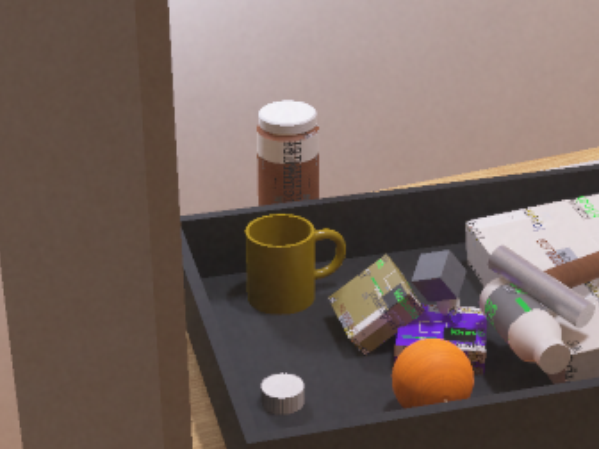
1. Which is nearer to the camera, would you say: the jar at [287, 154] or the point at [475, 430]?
the point at [475, 430]
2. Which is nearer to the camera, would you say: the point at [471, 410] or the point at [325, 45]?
the point at [471, 410]
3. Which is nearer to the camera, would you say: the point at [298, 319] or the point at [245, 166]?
the point at [298, 319]
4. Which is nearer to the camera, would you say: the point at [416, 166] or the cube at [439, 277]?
the cube at [439, 277]
